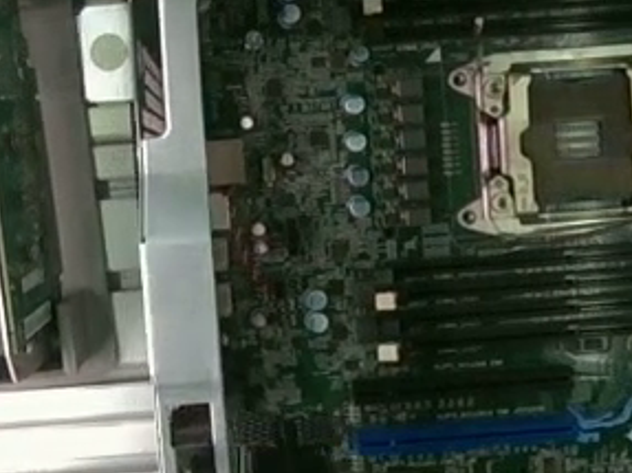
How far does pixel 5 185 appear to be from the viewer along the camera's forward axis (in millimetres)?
289

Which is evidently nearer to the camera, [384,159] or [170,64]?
[170,64]

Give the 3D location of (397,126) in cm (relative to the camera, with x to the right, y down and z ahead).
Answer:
(3.2, -4.5, 35.3)

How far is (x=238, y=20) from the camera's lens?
346 millimetres

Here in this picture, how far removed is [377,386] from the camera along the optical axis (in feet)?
1.18

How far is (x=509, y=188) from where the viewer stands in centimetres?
36.0

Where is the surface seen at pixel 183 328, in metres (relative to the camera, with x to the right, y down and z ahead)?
(-0.031, 0.021, 0.202)

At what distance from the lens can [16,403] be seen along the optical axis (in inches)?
14.46

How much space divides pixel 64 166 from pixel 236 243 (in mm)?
81

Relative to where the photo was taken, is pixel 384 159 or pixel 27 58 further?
pixel 384 159

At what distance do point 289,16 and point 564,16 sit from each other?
112mm

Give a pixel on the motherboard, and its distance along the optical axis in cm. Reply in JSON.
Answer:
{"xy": [529, 218], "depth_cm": 36.1}

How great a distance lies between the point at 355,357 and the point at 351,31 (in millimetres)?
132

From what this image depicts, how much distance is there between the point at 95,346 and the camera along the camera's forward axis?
0.36 m

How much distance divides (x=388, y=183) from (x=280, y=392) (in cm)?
9.6

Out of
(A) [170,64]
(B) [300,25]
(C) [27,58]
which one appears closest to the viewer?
(A) [170,64]

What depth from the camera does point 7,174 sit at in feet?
0.96

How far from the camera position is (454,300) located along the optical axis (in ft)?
1.19

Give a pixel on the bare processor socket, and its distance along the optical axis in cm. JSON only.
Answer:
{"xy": [584, 141], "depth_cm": 36.0}
